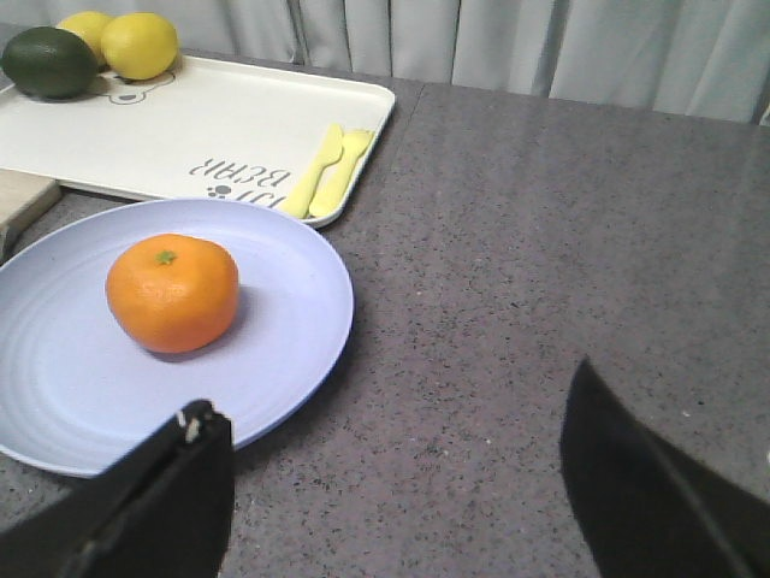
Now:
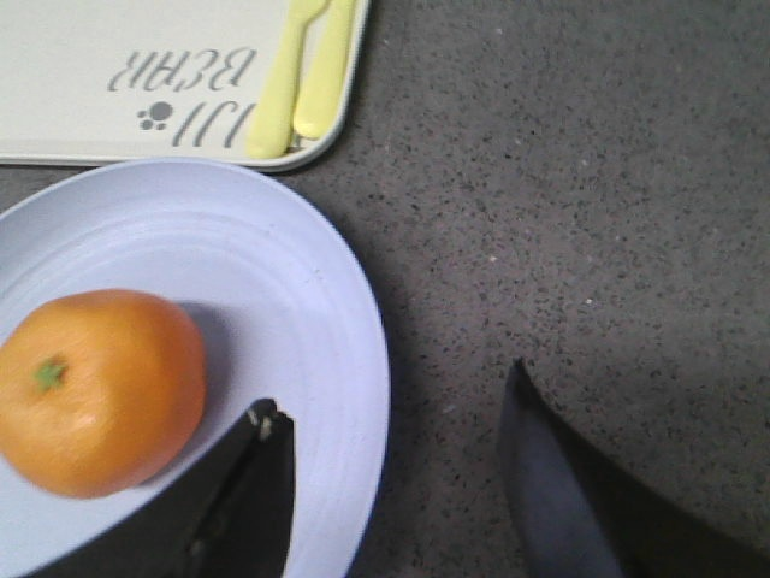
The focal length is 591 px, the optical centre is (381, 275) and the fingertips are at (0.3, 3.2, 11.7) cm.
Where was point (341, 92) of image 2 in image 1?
[341, 198]
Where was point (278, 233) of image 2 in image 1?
[291, 253]
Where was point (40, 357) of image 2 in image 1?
[161, 250]
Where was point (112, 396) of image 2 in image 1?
[198, 275]
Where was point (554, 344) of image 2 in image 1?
[447, 338]
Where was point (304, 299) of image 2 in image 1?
[301, 290]
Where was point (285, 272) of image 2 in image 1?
[291, 275]
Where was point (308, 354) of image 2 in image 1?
[298, 316]
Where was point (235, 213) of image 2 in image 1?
[265, 240]
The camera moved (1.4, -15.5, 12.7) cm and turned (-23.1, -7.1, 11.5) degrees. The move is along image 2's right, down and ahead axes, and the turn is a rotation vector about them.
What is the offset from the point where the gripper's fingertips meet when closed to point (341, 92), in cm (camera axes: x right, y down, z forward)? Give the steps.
Same point in image 1: (341, 198)
Lens distortion: small
Without the rotation = (341, 198) rotated by (23.1, 7.1, -11.5) degrees = (371, -68)
Parallax in y = -68 − 92 = -160 px
Pixels from centre = -68 − 275 = -343 px
Depth = (focal length × move down − pixels from centre × move ahead) ÷ parallax = (591 × (-15.5) − (-343) × 12.7) ÷ (-160) = (-9160.5 − (-4356.1)) ÷ (-160) = -4804.4 ÷ (-160) = 30.0 cm
Right of the camera = (x − centre x) × depth ÷ focal length = (341 − 381) × 30.0 ÷ 591 = -2.0 cm
Down from the camera = (y − centre y) × depth ÷ focal length = (92 − 275) × 30.0 ÷ 591 = -9.3 cm
From the fingertips = (right, down, depth) − fingertips = (-2.0, -9.3, 30.0) − (0.3, 3.2, 11.7) = (-2.3, -12.5, 18.3) cm
Between the fingers? no
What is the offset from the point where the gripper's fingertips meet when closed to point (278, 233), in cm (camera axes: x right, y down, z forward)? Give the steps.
Same point in image 1: (291, 253)
Lens distortion: small
Without the rotation = (291, 253) rotated by (23.1, 7.1, -11.5) degrees = (332, 13)
Parallax in y = 13 − 233 = -220 px
Pixels from centre = 13 − 275 = -262 px
Depth = (focal length × move down − pixels from centre × move ahead) ÷ parallax = (591 × (-15.5) − (-262) × 12.7) ÷ (-220) = (-9160.5 − (-3327.4)) ÷ (-220) = -5833.1 ÷ (-220) = 26.5 cm
Right of the camera = (x − centre x) × depth ÷ focal length = (278 − 381) × 26.5 ÷ 591 = -4.6 cm
Down from the camera = (y − centre y) × depth ÷ focal length = (233 − 275) × 26.5 ÷ 591 = -1.9 cm
From the fingertips = (right, down, depth) − fingertips = (-4.6, -1.9, 26.5) − (0.3, 3.2, 11.7) = (-4.9, -5.1, 14.8) cm
Between the fingers? no
